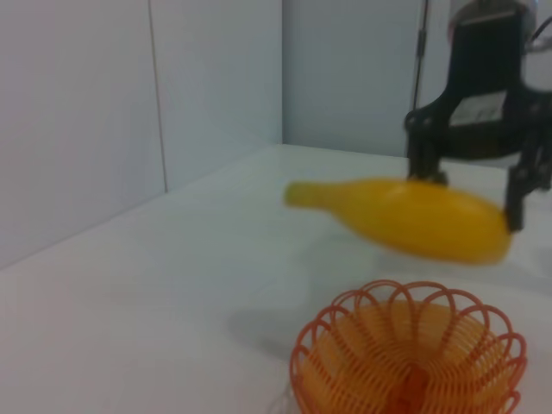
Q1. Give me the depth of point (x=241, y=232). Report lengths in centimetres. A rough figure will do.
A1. 62 centimetres

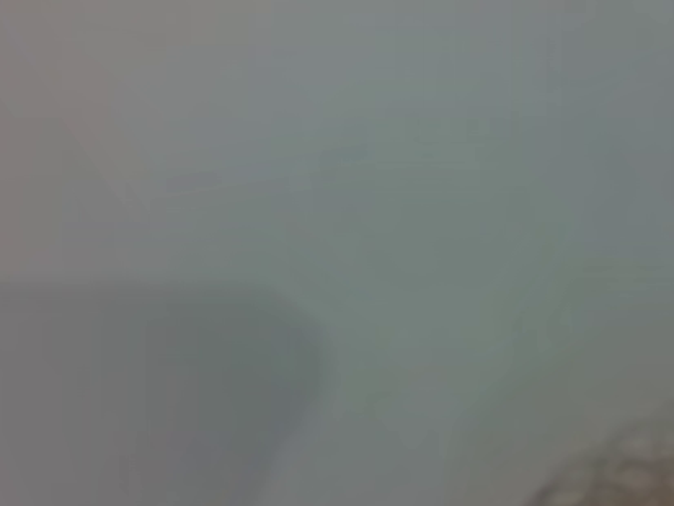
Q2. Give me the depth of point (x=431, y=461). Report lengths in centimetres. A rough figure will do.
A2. 25 centimetres

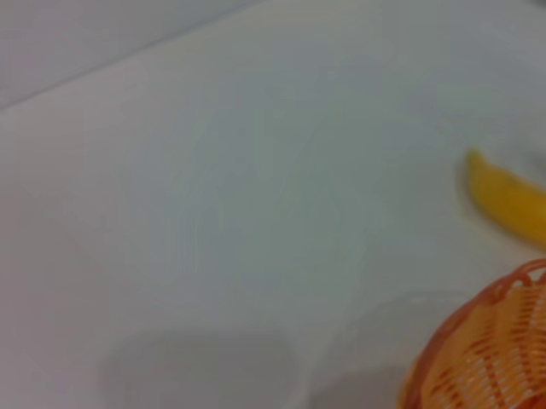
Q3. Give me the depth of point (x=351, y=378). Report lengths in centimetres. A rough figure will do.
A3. 31 centimetres

